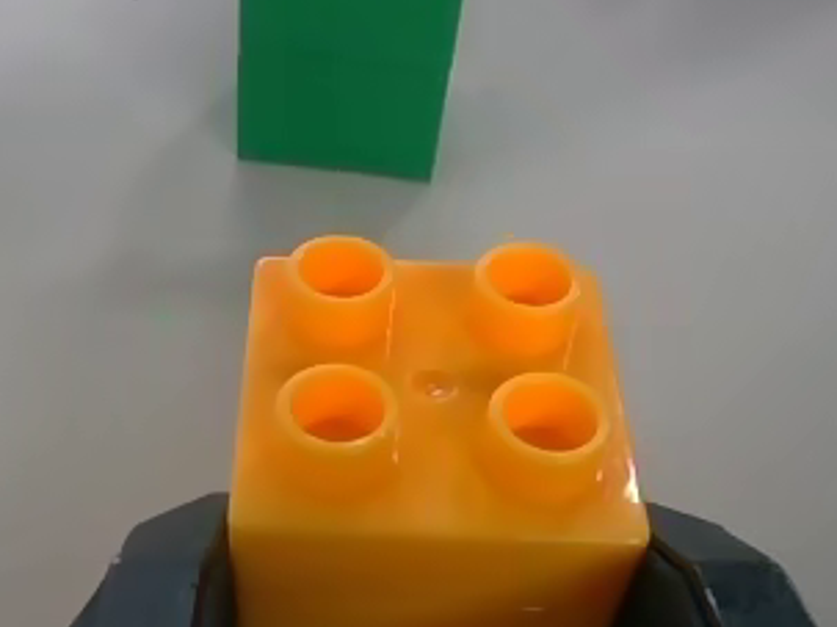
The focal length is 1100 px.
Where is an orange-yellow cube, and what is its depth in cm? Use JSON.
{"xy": [426, 501], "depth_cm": 8.5}
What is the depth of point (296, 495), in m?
0.085
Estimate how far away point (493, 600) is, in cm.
8.9
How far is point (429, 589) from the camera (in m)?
0.088
